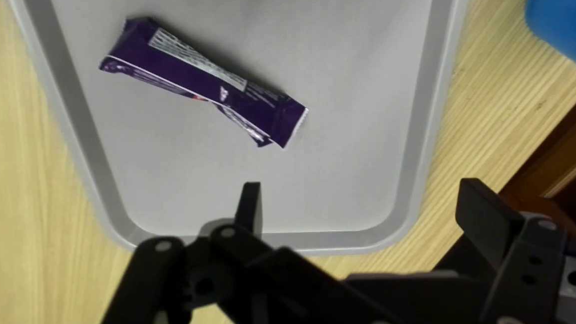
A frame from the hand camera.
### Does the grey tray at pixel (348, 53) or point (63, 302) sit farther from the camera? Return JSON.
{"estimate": "point (63, 302)"}

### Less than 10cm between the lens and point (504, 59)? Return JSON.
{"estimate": false}

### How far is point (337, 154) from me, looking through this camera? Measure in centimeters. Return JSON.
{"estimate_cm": 32.8}

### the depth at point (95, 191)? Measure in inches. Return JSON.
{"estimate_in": 12.8}

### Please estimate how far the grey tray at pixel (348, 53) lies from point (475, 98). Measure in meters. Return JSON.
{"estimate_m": 0.117}

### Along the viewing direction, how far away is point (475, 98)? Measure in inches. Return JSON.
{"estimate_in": 11.9}

